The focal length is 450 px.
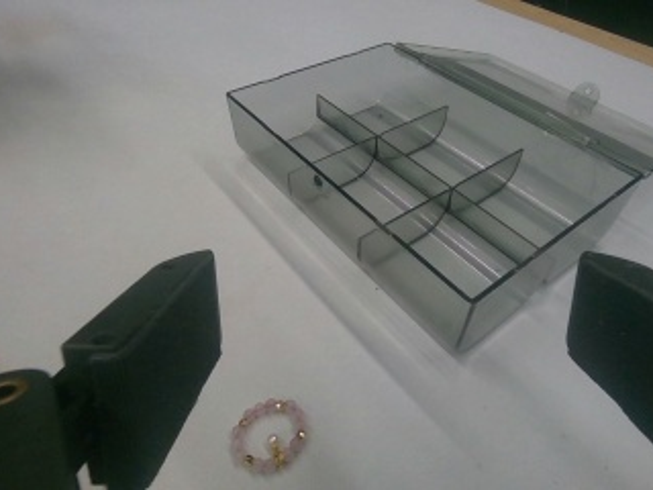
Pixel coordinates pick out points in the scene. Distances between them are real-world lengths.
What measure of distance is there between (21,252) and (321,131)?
7.23 inches

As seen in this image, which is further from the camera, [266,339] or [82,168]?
[82,168]

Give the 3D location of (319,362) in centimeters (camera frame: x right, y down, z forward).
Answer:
(-0.3, 4.9, 18.5)

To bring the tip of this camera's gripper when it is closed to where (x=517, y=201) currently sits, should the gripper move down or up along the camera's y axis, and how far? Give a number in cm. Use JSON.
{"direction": "up", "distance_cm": 3.2}

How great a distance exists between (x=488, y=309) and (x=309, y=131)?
182mm

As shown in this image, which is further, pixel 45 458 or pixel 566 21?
pixel 566 21

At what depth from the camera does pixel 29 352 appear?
0.190 meters

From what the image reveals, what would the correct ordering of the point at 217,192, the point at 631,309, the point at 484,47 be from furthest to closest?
the point at 484,47 > the point at 217,192 > the point at 631,309

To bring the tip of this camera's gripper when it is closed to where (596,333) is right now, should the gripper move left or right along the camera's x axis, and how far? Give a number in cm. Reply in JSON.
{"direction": "right", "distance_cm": 3.9}

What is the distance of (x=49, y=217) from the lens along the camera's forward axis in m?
0.246

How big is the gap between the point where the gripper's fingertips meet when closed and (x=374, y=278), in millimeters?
99

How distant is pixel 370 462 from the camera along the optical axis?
157 millimetres

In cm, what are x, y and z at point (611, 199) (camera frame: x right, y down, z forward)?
(12.3, -2.0, 18.5)

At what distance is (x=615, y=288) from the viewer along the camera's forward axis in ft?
0.258

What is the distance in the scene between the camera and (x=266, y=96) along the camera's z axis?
0.264m

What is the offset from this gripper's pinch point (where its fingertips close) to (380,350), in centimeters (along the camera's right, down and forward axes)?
(1.0, 3.8, 7.7)

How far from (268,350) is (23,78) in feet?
1.059

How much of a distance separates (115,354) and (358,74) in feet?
0.891

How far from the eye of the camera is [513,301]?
0.182 m

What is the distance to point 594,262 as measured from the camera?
0.277 feet

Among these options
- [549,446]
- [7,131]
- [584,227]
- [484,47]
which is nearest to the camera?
[549,446]

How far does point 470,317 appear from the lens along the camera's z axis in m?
0.155

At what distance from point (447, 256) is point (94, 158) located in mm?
224

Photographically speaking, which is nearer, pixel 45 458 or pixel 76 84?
pixel 45 458

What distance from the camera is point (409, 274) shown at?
17.7cm

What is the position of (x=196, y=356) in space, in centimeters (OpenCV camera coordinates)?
(-2.4, 2.1, 8.4)

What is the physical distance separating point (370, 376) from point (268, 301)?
0.059 m
